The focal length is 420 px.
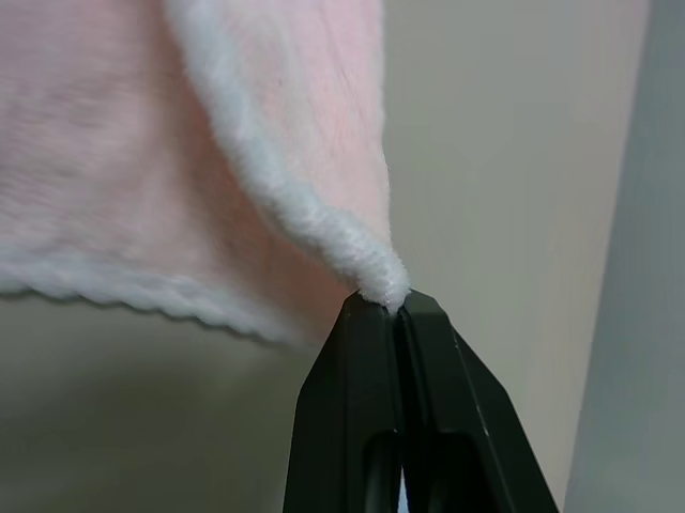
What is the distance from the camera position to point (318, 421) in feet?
0.20

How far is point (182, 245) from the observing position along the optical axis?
86 millimetres

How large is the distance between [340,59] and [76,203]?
7.9 centimetres

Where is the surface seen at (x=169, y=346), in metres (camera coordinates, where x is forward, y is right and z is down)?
(0.092, -0.036, 0.020)

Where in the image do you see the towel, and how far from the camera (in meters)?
(128, 140), 0.082 meters

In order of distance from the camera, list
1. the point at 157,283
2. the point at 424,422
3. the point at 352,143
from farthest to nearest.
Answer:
the point at 352,143 → the point at 157,283 → the point at 424,422

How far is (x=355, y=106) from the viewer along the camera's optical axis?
0.409 ft

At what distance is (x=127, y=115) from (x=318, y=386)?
0.06 m

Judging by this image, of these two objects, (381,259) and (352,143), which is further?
(352,143)

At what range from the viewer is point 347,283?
0.266 feet

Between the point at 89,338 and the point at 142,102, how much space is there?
48 millimetres

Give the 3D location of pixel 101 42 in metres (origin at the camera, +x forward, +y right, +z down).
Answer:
(0.079, -0.045, -0.041)

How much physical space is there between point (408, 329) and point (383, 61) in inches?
4.35

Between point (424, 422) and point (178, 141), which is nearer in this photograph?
point (424, 422)

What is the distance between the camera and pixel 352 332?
73 mm

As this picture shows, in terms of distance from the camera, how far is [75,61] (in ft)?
0.26

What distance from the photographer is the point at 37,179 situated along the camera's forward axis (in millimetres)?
74

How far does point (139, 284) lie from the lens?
84 mm
